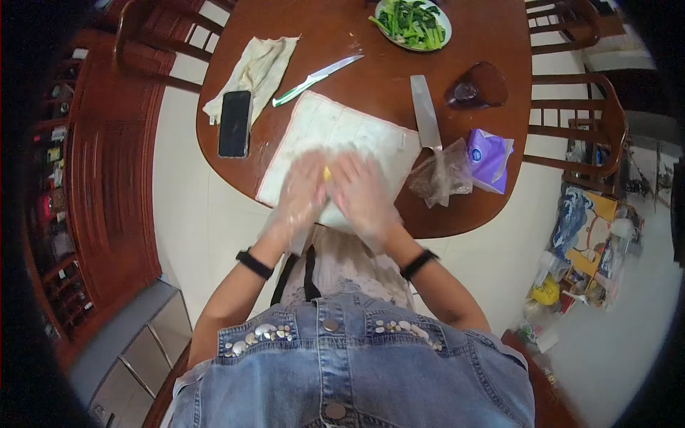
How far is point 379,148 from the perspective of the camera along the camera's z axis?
0.431 metres

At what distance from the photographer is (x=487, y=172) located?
0.390 m

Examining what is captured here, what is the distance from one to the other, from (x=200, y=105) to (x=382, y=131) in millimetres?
436

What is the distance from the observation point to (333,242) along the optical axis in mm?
556

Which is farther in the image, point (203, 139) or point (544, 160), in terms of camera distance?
point (544, 160)

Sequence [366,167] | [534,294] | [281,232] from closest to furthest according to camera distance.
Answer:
1. [281,232]
2. [366,167]
3. [534,294]

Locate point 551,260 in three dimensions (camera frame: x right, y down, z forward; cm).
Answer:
(169.5, 41.6, 128.6)

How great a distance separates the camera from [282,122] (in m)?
0.407

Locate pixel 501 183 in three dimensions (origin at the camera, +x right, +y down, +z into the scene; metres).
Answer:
(0.316, -0.062, 0.396)

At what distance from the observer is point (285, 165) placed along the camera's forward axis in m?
0.425

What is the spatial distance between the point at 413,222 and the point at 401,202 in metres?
0.054

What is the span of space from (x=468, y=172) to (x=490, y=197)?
0.440ft

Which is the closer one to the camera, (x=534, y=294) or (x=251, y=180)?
(x=251, y=180)

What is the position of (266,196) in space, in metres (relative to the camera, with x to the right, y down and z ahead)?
(-0.192, -0.035, 0.446)

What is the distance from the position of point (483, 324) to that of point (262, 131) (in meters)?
0.548

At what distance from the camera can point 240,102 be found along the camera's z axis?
0.376 metres

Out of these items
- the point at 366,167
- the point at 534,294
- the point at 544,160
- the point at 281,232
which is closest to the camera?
the point at 281,232

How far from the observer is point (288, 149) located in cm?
41.8

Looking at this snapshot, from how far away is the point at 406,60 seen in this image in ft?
1.249

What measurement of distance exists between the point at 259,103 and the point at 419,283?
0.468 m

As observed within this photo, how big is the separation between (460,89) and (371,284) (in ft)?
1.514

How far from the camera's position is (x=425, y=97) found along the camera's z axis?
405 mm

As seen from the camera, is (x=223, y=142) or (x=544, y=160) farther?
(x=544, y=160)
